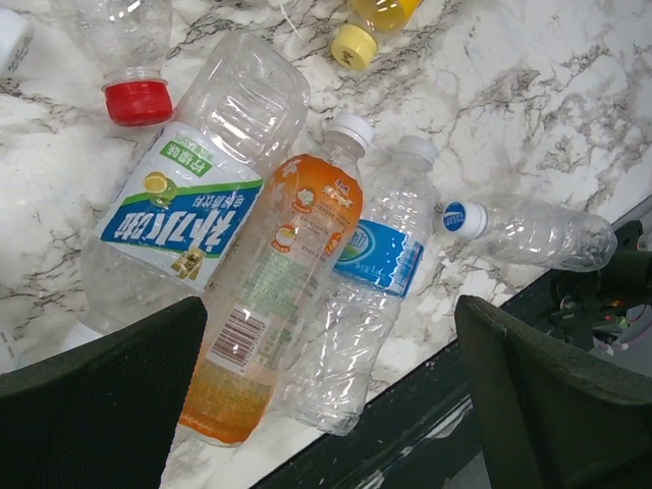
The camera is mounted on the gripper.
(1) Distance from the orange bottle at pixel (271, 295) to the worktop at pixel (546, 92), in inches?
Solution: ~15.4 inches
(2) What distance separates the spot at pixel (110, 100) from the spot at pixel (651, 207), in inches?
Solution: ~26.2 inches
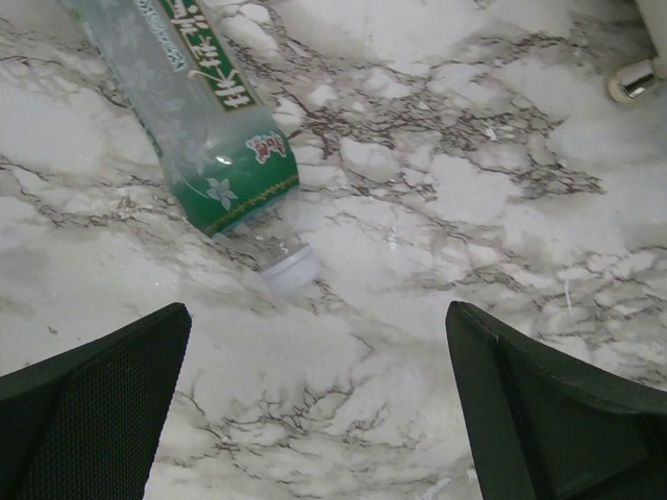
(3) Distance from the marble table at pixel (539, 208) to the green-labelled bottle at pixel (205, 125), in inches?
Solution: ~8.6 inches
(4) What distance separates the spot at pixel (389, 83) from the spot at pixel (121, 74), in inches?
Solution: ~6.1 inches
